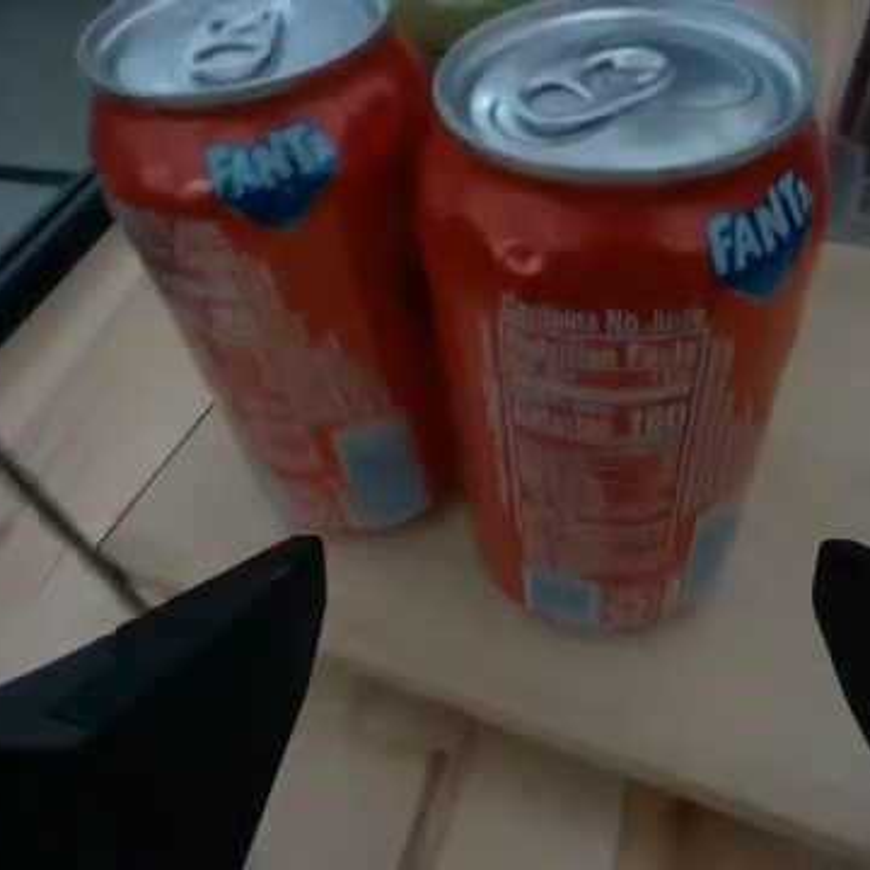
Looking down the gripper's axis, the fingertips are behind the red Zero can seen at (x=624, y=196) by 0.4 inches.
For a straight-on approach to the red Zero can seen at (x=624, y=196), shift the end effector 0.2 inches to the right and 2.0 inches up.
